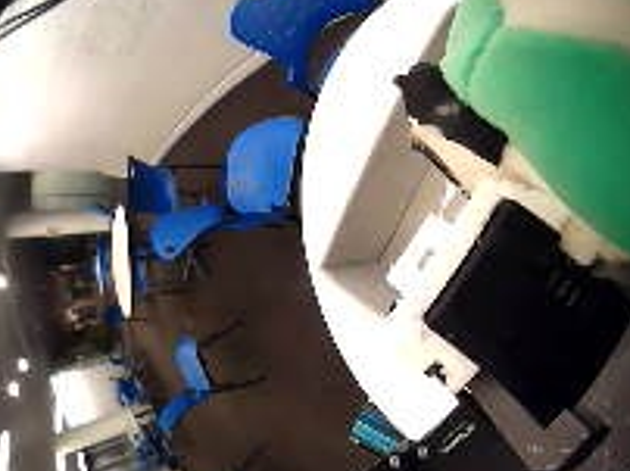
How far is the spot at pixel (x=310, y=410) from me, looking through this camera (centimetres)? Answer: 142 cm
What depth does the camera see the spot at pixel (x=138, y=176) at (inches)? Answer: 53 in
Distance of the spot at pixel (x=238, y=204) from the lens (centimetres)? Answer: 110 cm
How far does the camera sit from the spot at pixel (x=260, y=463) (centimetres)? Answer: 176 cm
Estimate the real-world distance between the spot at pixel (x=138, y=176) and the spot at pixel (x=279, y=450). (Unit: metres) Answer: 2.52 m
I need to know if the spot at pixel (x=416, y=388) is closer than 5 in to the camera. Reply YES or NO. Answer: NO
